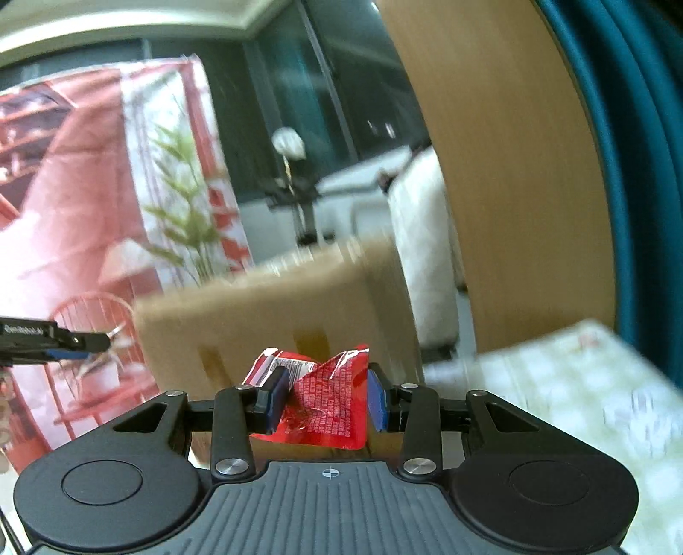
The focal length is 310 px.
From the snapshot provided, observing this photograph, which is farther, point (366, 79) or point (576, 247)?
point (366, 79)

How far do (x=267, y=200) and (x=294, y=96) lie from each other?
2.406ft

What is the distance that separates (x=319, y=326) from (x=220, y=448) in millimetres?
192

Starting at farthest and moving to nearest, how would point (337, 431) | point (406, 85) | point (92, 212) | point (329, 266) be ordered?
point (406, 85) → point (92, 212) → point (329, 266) → point (337, 431)

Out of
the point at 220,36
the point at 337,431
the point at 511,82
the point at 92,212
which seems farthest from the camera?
the point at 220,36

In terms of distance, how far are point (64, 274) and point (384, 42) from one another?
1688 millimetres

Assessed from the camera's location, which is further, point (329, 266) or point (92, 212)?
point (92, 212)

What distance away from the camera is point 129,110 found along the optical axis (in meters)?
0.895

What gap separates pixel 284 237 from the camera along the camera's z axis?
1.785 m

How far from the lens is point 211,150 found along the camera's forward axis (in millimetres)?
1152

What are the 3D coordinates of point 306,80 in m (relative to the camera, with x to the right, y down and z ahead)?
(-0.134, -1.318, 1.603)

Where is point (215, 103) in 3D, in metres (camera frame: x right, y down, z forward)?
(-0.706, -1.205, 1.622)

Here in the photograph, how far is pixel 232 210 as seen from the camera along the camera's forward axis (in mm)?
1220

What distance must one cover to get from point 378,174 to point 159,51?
63.56 inches

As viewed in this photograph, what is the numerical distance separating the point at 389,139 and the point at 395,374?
4.735 ft

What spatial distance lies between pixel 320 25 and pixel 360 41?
34.9 centimetres

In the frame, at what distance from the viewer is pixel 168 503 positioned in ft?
0.138

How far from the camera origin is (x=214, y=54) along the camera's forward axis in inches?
62.54

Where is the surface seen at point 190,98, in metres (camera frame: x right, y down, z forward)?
(-0.593, -0.852, 1.071)

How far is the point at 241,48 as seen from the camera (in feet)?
5.647

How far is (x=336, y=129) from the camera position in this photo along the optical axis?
5.238 ft

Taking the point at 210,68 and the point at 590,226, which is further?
the point at 210,68

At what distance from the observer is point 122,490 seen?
0.042 meters
